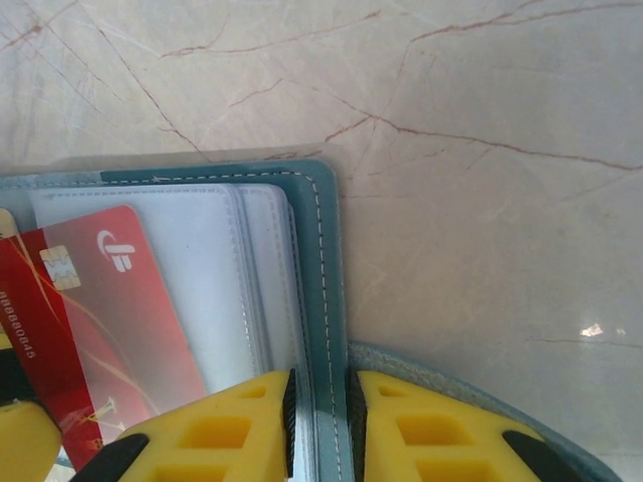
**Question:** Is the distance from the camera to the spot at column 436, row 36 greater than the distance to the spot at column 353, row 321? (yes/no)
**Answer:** no

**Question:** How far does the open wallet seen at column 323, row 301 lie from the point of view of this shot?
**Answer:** approx. 8.7 cm

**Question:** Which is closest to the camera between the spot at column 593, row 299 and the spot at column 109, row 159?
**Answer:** the spot at column 593, row 299

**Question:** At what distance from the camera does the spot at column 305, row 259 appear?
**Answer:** approx. 8.6 cm

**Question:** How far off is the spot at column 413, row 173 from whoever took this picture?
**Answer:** approx. 7.6 cm

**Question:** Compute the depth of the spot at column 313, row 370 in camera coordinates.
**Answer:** approx. 9.3 cm

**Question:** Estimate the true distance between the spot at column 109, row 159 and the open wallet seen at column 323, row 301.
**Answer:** approx. 6.4 cm

